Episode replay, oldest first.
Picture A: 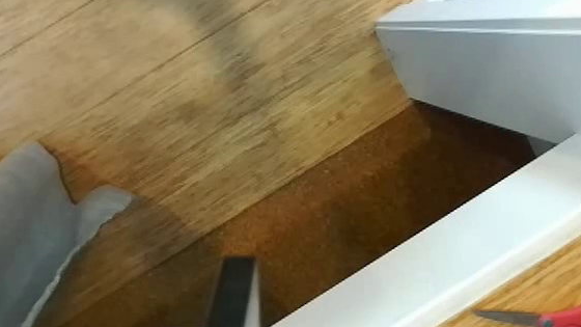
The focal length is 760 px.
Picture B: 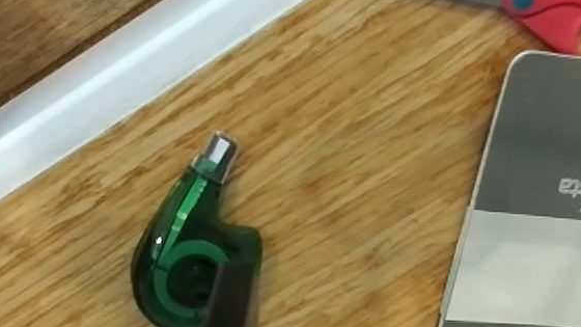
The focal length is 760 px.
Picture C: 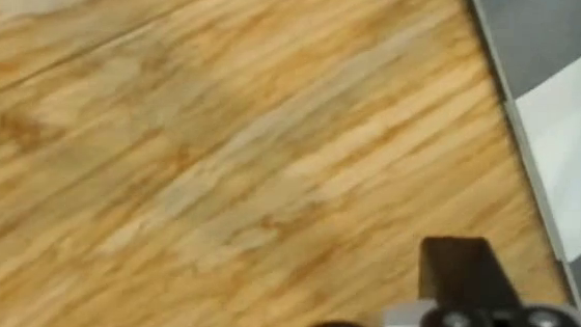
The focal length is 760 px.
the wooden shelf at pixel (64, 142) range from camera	0.15 m.
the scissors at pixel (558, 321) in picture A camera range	0.60 m.
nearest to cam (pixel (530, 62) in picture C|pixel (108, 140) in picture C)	Pixel (108, 140) in picture C.
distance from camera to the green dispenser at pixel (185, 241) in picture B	0.30 m.
